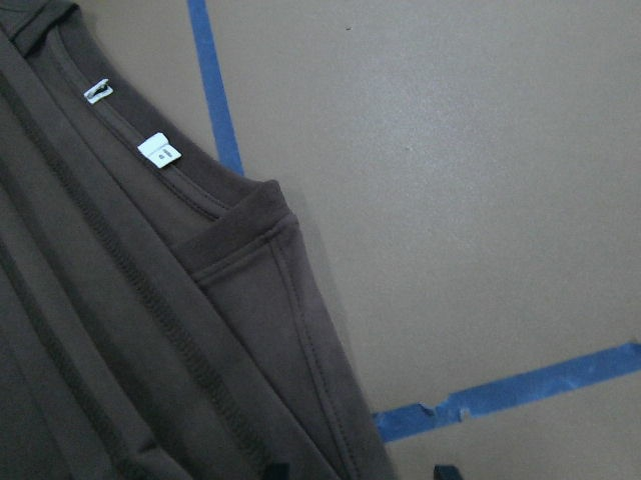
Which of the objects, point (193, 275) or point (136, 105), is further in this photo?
point (136, 105)

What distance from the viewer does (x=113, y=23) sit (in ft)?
0.852

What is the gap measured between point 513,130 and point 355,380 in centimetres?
13.0

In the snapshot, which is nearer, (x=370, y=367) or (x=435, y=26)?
(x=370, y=367)

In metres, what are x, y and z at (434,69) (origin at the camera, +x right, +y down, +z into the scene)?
(0.055, -0.082, 0.225)

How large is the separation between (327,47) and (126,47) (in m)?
0.110

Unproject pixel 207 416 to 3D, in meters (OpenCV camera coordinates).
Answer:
(-0.043, 0.067, 0.173)

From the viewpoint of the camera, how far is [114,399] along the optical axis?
0.178 metres

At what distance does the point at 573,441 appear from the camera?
0.516 ft

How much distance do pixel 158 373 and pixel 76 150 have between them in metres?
0.121

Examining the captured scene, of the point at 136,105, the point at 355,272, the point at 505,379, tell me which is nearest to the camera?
the point at 505,379

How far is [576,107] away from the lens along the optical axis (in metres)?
0.209

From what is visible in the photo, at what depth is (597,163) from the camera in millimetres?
197

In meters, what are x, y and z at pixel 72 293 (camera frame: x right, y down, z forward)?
(-0.106, 0.024, 0.198)

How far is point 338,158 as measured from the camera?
0.212 metres

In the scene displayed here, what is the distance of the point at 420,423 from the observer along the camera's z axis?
0.165m

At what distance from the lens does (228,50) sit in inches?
9.58

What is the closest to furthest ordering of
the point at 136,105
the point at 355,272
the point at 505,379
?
the point at 505,379, the point at 355,272, the point at 136,105

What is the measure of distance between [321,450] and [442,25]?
20.6 cm

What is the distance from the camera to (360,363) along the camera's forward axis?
175 millimetres

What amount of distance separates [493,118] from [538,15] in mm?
68

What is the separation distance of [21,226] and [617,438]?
0.257m

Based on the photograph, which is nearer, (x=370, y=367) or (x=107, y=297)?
(x=370, y=367)
